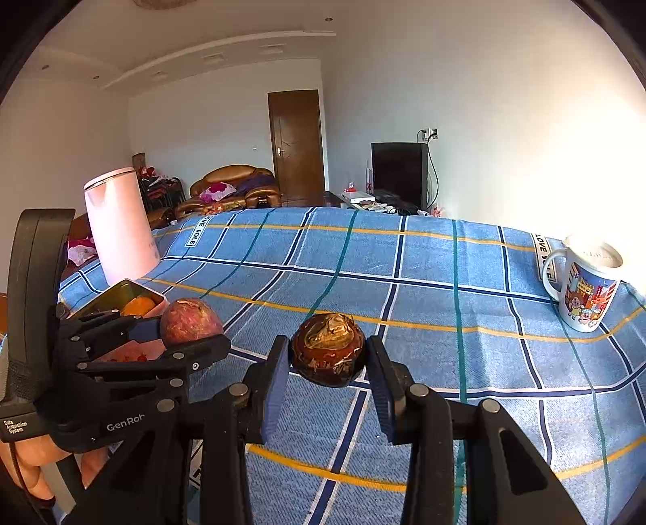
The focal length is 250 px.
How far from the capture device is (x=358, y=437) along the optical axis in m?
0.14

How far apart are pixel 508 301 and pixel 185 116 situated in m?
4.71

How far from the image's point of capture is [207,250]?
0.42 metres

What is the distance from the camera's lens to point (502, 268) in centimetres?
27.4

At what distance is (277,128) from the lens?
3.67 m

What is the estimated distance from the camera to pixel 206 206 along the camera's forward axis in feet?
9.81

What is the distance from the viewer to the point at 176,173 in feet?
11.33

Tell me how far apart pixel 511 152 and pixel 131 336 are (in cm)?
137.5

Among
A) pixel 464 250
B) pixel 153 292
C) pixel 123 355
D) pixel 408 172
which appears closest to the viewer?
pixel 123 355

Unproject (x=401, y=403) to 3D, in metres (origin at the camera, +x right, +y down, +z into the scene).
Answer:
(0.024, 0.040, 0.069)

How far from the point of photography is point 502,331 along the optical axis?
0.20 m

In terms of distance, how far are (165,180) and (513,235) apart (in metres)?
4.37

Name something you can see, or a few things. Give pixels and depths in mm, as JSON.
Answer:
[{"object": "dark brown wrinkled fruit", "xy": [328, 349], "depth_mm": 107}]

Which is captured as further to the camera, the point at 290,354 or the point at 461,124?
the point at 461,124

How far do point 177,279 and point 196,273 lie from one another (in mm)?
35

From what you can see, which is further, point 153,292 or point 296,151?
point 296,151

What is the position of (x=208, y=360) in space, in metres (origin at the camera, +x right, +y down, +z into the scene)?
(-0.075, 0.052, 0.140)

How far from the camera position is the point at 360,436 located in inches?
5.54
